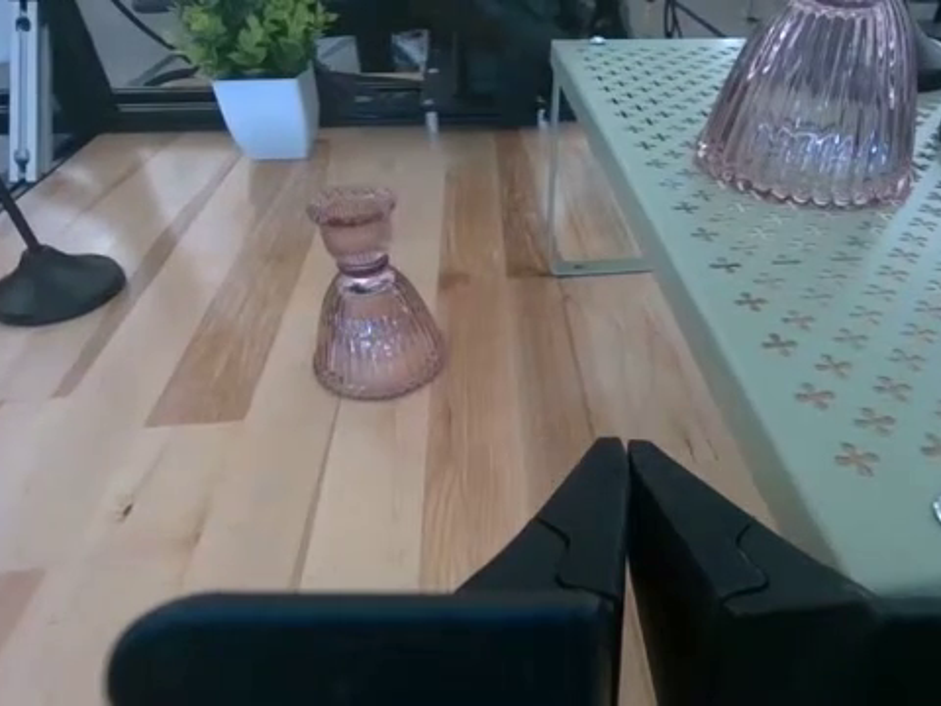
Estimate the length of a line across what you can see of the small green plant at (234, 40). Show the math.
Physical size ~ 9.9 cm
Opposite edges: (179, 40), (316, 40)
Apparent size = 316 - 179 = 137 px
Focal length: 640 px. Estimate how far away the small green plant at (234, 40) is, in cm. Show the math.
Distance = focal length * physical size / apparent size = 640 * 9.9 / 137 = 46.2 cm
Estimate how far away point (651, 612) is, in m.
0.084
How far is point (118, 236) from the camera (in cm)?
43.2
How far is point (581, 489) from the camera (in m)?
0.084
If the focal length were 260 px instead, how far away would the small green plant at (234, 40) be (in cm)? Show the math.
Distance = focal length * physical size / apparent size = 260 * 9.9 / 137 = 18.8 cm
